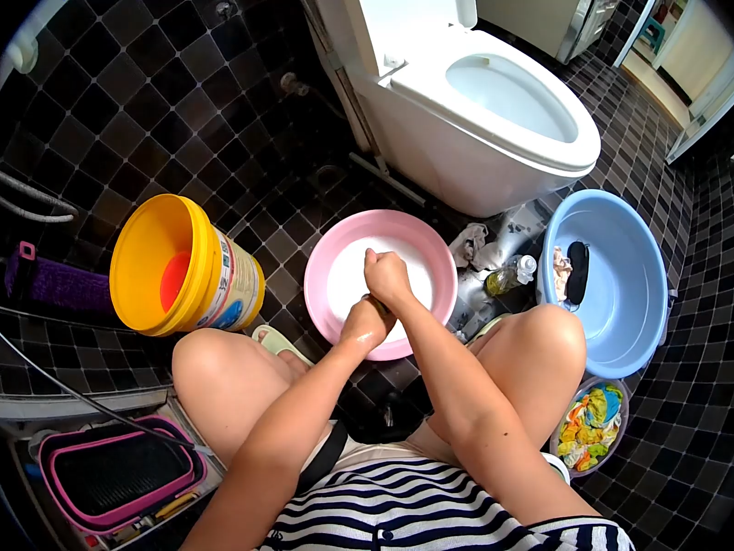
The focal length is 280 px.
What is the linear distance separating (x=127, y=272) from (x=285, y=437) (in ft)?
1.81

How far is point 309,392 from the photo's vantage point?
1.095ft

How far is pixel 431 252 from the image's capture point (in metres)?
0.65

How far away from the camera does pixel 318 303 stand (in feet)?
2.21

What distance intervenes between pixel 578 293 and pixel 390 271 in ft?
2.20

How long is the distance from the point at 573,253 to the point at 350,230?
2.314 feet

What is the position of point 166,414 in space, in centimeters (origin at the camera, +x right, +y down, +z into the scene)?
(-66.1, 45.4, 66.6)

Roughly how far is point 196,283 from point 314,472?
0.39 metres

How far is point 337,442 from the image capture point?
1.307ft

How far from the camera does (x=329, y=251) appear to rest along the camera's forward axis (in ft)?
2.23

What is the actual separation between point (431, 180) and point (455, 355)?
51.9 centimetres

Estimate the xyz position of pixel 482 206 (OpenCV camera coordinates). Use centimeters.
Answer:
(31.0, -18.8, 70.4)

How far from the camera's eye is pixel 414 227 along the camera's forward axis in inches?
25.62

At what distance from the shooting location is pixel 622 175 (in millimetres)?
785

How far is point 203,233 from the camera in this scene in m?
0.48

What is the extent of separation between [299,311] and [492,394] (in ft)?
1.94

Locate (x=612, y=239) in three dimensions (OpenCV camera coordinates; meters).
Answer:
(0.839, -0.125, 0.688)

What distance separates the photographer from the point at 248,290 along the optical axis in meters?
0.68
